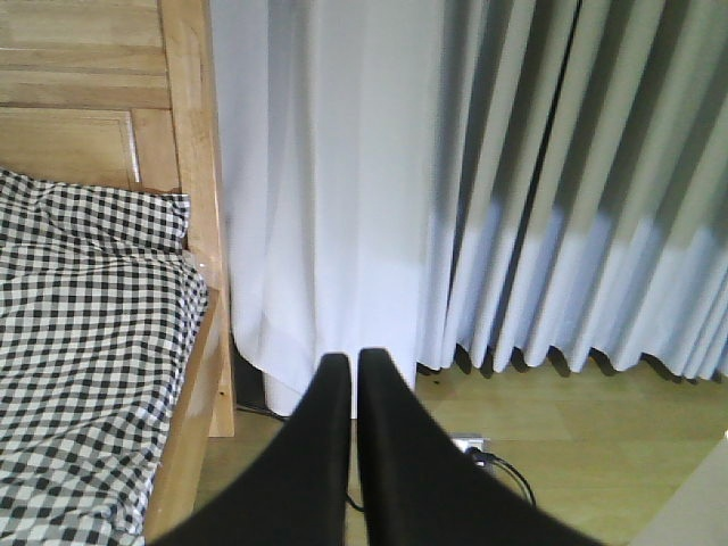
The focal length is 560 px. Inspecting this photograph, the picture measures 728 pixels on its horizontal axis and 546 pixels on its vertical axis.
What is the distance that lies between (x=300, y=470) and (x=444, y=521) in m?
0.020

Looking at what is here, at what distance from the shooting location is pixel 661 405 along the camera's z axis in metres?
1.461

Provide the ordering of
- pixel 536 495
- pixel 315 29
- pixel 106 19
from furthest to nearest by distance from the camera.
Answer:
1. pixel 536 495
2. pixel 315 29
3. pixel 106 19

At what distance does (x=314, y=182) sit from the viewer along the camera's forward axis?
1.025 metres

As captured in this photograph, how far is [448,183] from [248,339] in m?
0.530

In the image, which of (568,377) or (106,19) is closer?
(106,19)

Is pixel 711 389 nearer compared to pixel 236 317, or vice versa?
pixel 236 317

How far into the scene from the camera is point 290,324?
3.797ft

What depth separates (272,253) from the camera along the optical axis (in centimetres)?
113.1

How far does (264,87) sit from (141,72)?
0.227 metres

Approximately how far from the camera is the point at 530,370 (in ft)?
5.085

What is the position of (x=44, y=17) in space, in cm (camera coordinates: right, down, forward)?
(-45.4, -34.2, 83.6)

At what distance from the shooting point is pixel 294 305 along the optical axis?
114.7 cm

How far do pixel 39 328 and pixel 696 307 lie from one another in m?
1.443

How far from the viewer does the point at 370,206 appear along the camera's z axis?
3.624 ft

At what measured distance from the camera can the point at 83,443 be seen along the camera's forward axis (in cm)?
58.9

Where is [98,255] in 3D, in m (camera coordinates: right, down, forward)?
(-0.390, 0.009, 0.871)

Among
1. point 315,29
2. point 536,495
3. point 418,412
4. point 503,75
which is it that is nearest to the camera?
point 418,412

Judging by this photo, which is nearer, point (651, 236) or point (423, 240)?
point (423, 240)

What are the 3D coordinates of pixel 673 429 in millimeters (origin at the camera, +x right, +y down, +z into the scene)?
(785, 440, 1391)

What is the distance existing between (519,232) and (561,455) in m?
0.520

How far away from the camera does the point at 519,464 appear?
1272mm

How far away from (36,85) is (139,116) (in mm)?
156
